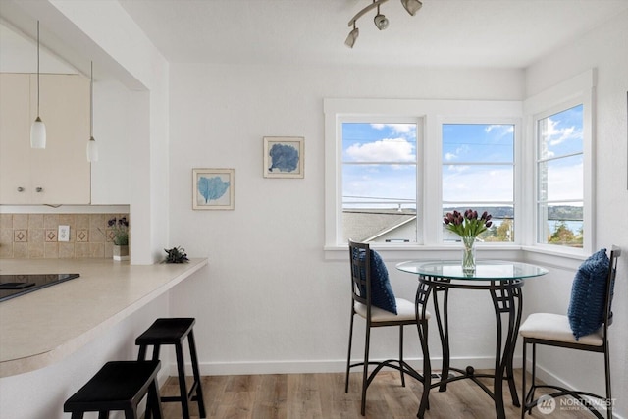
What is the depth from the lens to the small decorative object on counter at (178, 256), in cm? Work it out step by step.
Opposite edges: (164, 259), (189, 259)
True size parallel to the image plane ≈ 18.5 cm
Apparent size = 189 - 164 = 25 px
Focal length ≈ 400 px
Distance = focal length × true size / apparent size = 400 × 18.5 / 25 = 296.0 cm
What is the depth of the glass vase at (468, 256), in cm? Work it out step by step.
Opposite edges: (468, 236), (468, 274)
True size parallel to the image plane ≈ 25.3 cm
Apparent size = 274 - 236 = 38 px
Distance = focal length × true size / apparent size = 400 × 25.3 / 38 = 266.3 cm
